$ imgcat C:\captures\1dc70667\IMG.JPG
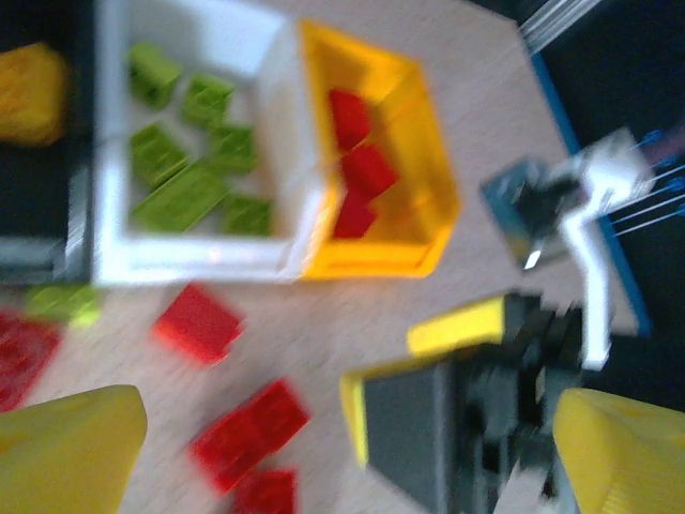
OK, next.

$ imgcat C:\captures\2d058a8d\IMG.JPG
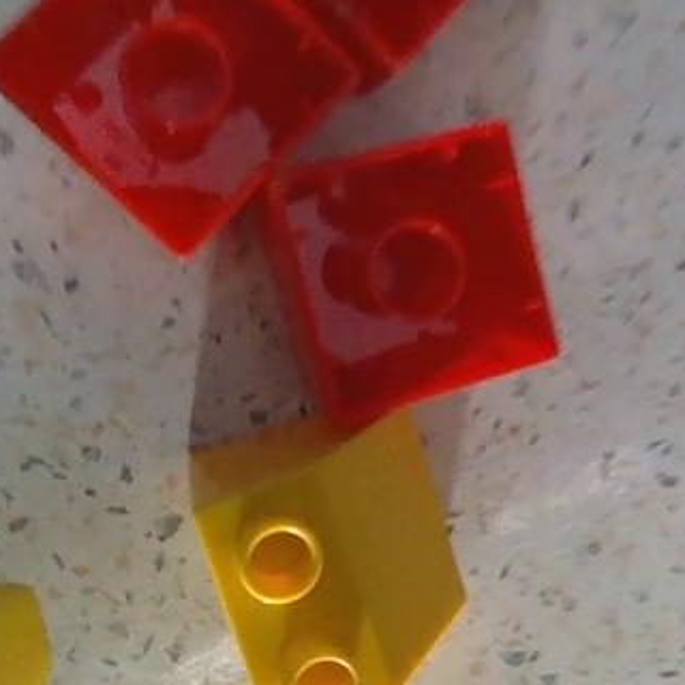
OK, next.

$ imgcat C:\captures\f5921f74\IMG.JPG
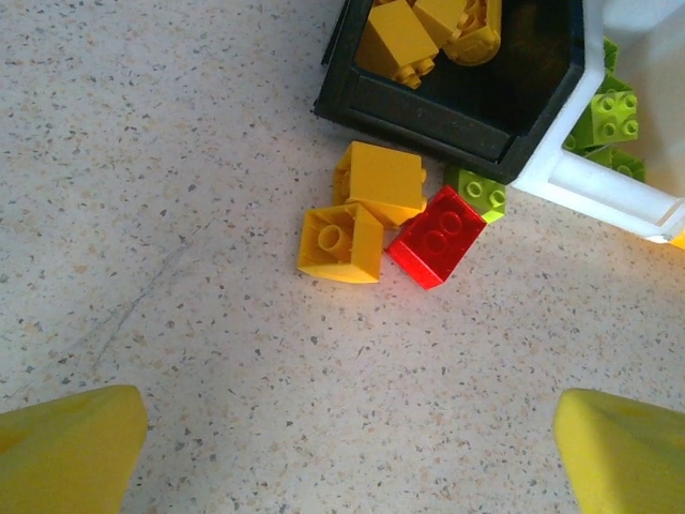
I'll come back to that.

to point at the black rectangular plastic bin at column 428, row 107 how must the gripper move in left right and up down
1.6 inches to the right and 1.7 inches up to line up with the black rectangular plastic bin at column 428, row 107.
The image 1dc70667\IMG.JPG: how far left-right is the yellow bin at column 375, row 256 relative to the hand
Just about 0.7 inches to the right.
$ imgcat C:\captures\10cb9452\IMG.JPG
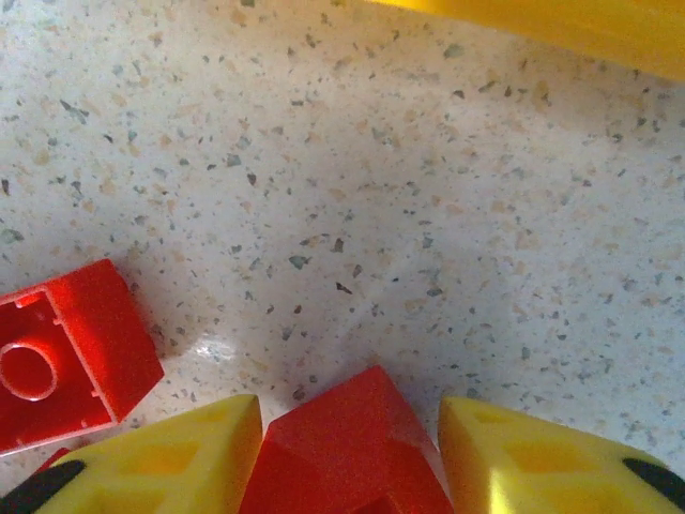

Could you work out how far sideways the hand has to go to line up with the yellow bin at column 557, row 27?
Looks like 1.1 inches to the right.
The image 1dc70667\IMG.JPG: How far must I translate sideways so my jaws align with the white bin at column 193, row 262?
Probably 3.5 inches to the left.
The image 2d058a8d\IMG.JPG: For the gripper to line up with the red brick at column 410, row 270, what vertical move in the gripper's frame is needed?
Approximately 1.2 inches up.
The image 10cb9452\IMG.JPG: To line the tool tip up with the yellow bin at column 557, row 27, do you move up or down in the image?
Move the hand up.
